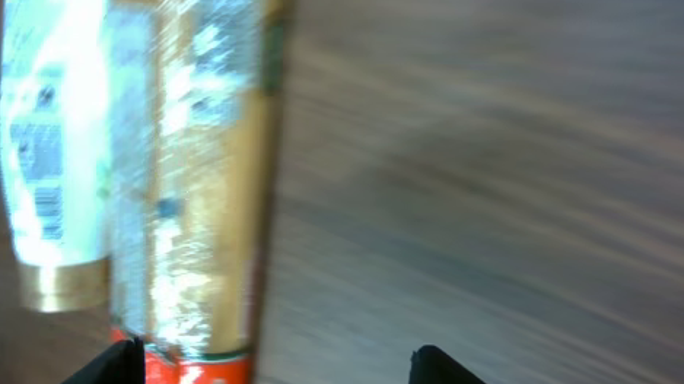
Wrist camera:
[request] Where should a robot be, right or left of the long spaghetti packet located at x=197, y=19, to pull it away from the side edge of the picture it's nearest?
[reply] right
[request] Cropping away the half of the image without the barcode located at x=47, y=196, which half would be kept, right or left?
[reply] left
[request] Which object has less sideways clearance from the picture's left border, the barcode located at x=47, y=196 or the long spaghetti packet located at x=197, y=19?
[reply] the barcode
